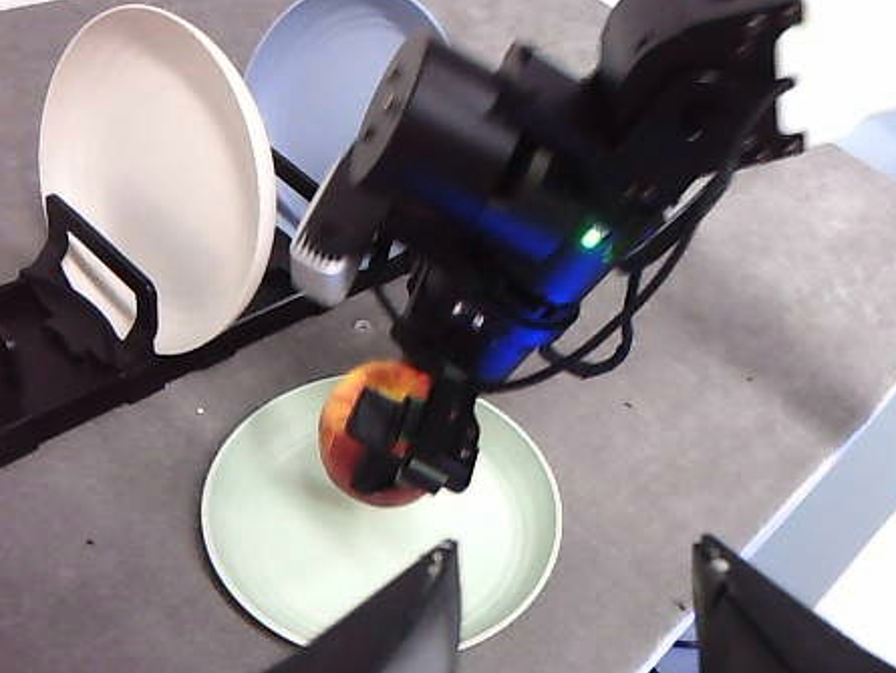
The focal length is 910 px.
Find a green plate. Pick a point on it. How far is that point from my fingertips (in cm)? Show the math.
Where the fingertips would meet: pixel (585, 603), depth ≈ 12.3 cm
Green plate: pixel (284, 534), depth ≈ 51.7 cm
Ahead = object depth − fingertip depth = 51.7 − 12.3 = 39.4 cm
Right of the fingertips ≈ -16.6 cm
Down from the fingertips ≈ 5.5 cm
Distance = √(ahead² + right² + down²) = √(39.4² + (-16.6)² + 5.5²) = 43.1 cm
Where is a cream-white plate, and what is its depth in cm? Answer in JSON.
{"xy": [158, 172], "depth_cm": 57.0}
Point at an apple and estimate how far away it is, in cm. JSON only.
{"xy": [339, 432], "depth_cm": 46.9}
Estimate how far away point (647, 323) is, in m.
0.73
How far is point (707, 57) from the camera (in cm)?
31.3
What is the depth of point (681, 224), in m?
0.38
